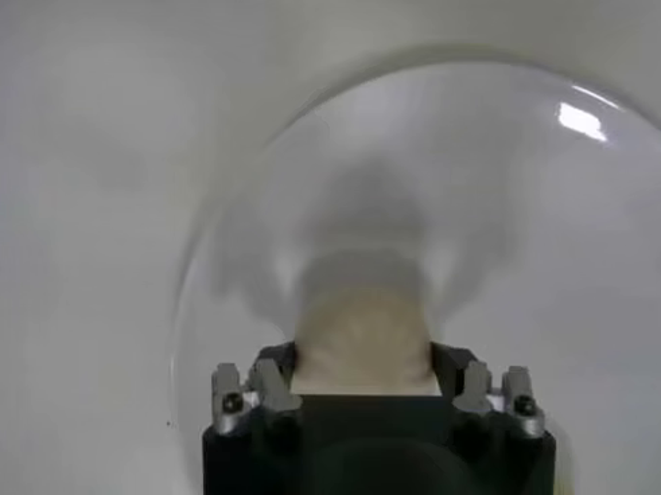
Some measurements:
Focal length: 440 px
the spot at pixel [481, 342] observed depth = 0.249 metres
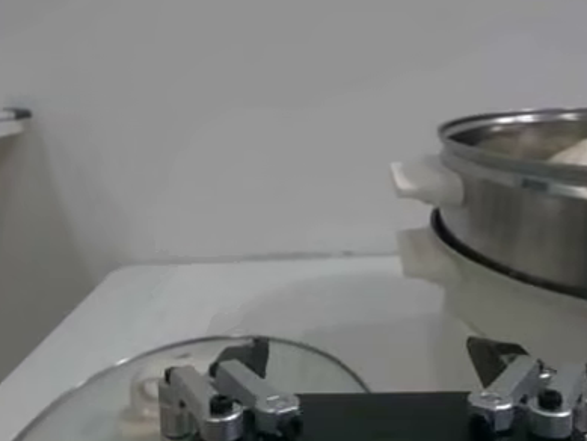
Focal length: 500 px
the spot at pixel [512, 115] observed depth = 0.450 metres
